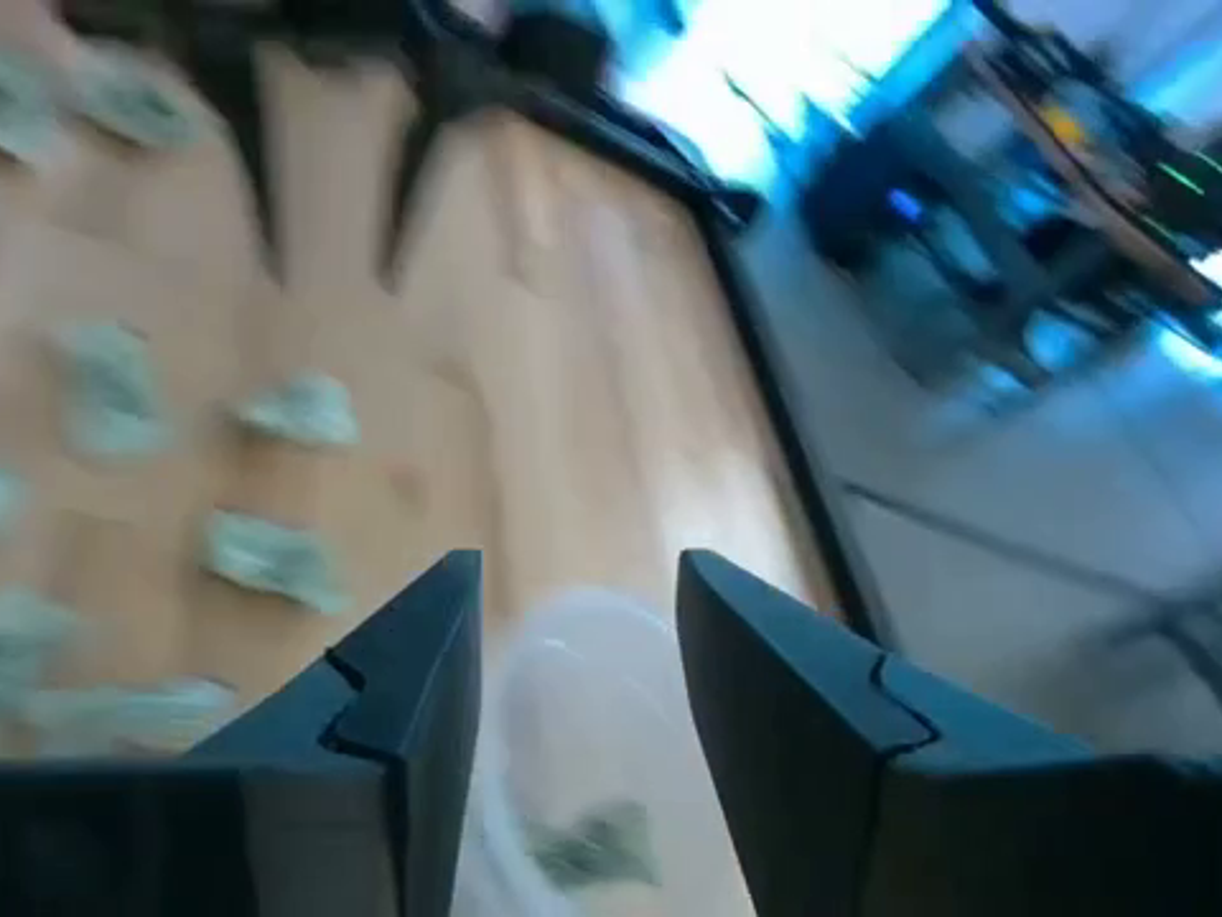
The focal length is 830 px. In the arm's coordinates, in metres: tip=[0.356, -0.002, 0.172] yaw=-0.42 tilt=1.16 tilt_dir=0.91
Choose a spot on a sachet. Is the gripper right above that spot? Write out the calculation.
Sachet: at (604, 841)
Going straight down, the gripper lands at: (235, 913)
Gap right in the image ≈ 0.106 m
Gap up in the image ≈ 0.029 m
Image right, in the arm's axes = (cos(yaw), sin(yaw)) = (cos(-0.42), sin(-0.42)) = (0.913, -0.408)
Image up, in the arm's axes = (-sin(yaw), cos(yaw)) = (0.408, 0.913)
Move = gap right * image right + gap up * image up = 0.106 * (0.913, -0.408) + 0.029 * (0.408, 0.913) = (0.109, -0.017) m
Goal = tip + move = (0.356, -0.002) + (0.109, -0.017) = (0.465, -0.019) m
Length of the move = sqrt(0.109^2 + (-0.017)^2) = 0.110 m
Lined up (within 0.02 m)? 0.110 >= 0.02, so no
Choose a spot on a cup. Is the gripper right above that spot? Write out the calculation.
Cup: at (561, 714)
Going straight down, the gripper lands at: (235, 913)
Gap right in the image ≈ 0.082 m
Gap up in the image ≈ 0.060 m
Image right, in the arm's axes = (cos(yaw), sin(yaw)) = (cos(-0.42), sin(-0.42)) = (0.913, -0.408)
Image up, in the arm's axes = (-sin(yaw), cos(yaw)) = (0.408, 0.913)
Move = gap right * image right + gap up * image up = 0.082 * (0.913, -0.408) + 0.060 * (0.408, 0.913) = (0.099, 0.021) m
Goal = tip + move = (0.356, -0.002) + (0.099, 0.021) = (0.455, 0.019) m
Length of the move = sqrt(0.099^2 + 0.021^2) = 0.101 m
Lined up (within 0.02 m)? 0.101 >= 0.02, so no
